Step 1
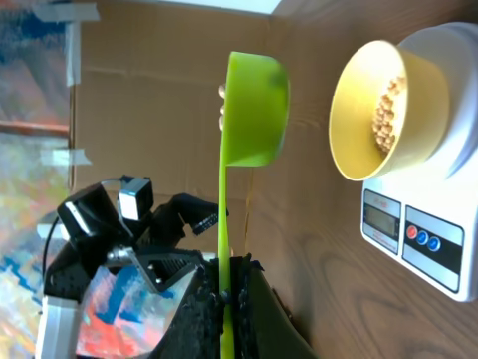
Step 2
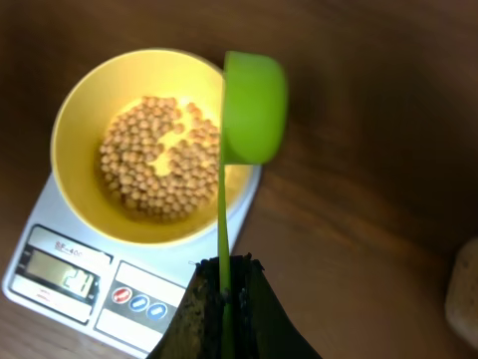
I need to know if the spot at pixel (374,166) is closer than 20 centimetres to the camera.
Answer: nope
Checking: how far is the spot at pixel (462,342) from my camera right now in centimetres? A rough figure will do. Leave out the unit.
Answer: 26
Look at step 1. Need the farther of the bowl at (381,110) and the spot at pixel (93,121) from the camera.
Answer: spot at pixel (93,121)
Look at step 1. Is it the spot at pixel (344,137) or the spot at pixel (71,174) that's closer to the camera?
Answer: spot at pixel (344,137)
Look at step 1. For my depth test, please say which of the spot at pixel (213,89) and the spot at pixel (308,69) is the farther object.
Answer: spot at pixel (213,89)
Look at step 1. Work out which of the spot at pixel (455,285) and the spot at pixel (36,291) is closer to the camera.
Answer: spot at pixel (455,285)
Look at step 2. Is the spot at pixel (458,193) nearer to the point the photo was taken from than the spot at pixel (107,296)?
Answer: nope
